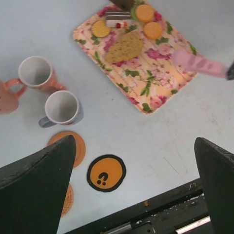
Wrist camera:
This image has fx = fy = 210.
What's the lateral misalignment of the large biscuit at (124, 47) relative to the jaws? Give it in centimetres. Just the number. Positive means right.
-2.5

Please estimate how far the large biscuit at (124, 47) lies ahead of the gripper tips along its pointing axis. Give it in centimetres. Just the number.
37.9

